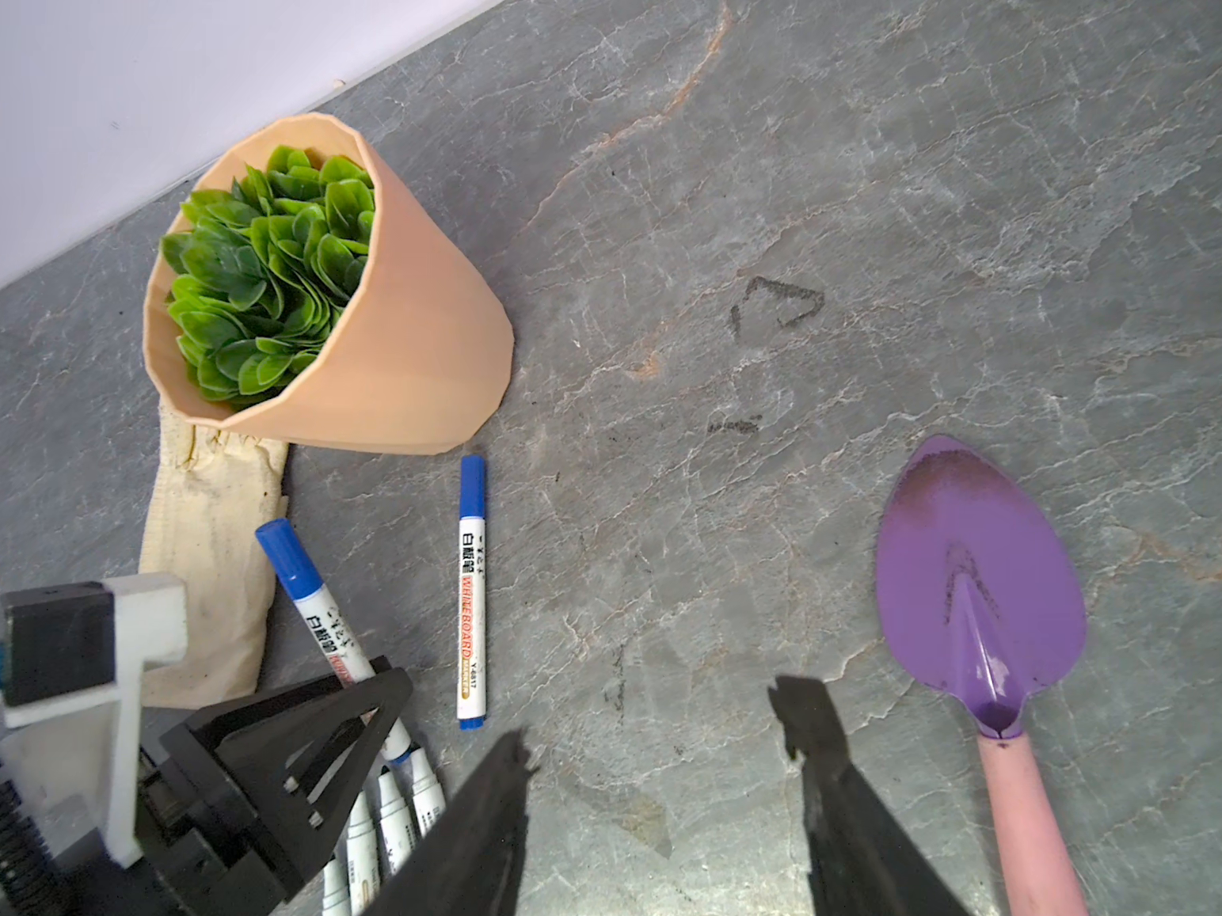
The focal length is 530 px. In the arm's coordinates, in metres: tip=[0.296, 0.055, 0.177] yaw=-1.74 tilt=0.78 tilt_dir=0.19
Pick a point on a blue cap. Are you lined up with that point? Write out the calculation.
Blue cap: at (298, 575)
Spot straight below the gripper: (774, 663)
Error right in the picture ≈ -0.199 m
Error up in the picture ≈ 0.038 m
Picture right, in the arm's axes = (cos(yaw), sin(yaw)) = (cos(-1.74), sin(-1.74)) = (-0.168, -0.986)
Picture up, in the arm's axes = (-sin(yaw), cos(yaw)) = (0.986, -0.168)
Move = error right × picture right + error up × picture up = -0.199 × (-0.168, -0.986) + 0.038 × (0.986, -0.168) = (0.071, 0.190) m
Goal = tip + move = (0.296, 0.055) + (0.071, 0.190) = (0.367, 0.245) m
Length of the move = √(0.071² + 0.190²) = 0.203 m
Lined up (within 0.02 m)? 0.203 ≥ 0.02, so no
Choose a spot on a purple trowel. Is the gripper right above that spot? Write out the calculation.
Purple trowel: at (980, 595)
Spot straight below the gripper: (774, 663)
Error right in the picture ≈ 0.082 m
Error up in the picture ≈ 0.027 m
Picture right, in the arm's axes = (cos(yaw), sin(yaw)) = (cos(-1.74), sin(-1.74)) = (-0.168, -0.986)
Picture up, in the arm's axes = (-sin(yaw), cos(yaw)) = (0.986, -0.168)
Move = error right × picture right + error up × picture up = 0.082 × (-0.168, -0.986) + 0.027 × (0.986, -0.168) = (0.013, -0.085) m
Goal = tip + move = (0.296, 0.055) + (0.013, -0.085) = (0.309, -0.030) m
Length of the move = √(0.013² + (-0.085)²) = 0.086 m
Lined up (within 0.02 m)? 0.086 ≥ 0.02, so no
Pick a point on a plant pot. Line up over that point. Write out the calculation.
Plant pot: at (404, 384)
Spot straight below the gripper: (774, 663)
Error right in the picture ≈ -0.149 m
Error up in the picture ≈ 0.117 m
Picture right, in the arm's axes = (cos(yaw), sin(yaw)) = (cos(-1.74), sin(-1.74)) = (-0.168, -0.986)
Picture up, in the arm's axes = (-sin(yaw), cos(yaw)) = (0.986, -0.168)
Move = error right × picture right + error up × picture up = -0.149 × (-0.168, -0.986) + 0.117 × (0.986, -0.168) = (0.140, 0.127) m
Goal = tip + move = (0.296, 0.055) + (0.140, 0.127) = (0.436, 0.182) m
Length of the move = √(0.140² + 0.127²) = 0.189 m
Lined up to begin with (within 0.02 m)? 0.189 ≥ 0.02, so no
